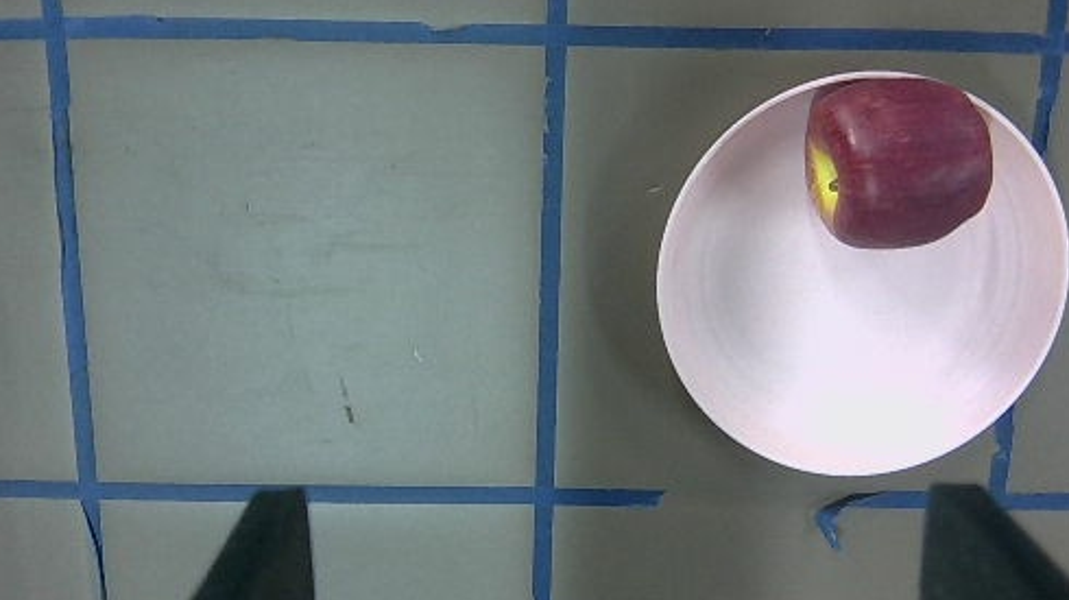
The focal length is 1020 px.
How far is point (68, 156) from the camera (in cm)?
49.3
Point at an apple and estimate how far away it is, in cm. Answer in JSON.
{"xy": [899, 160], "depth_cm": 42.0}
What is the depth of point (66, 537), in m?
0.535
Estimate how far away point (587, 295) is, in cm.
51.2
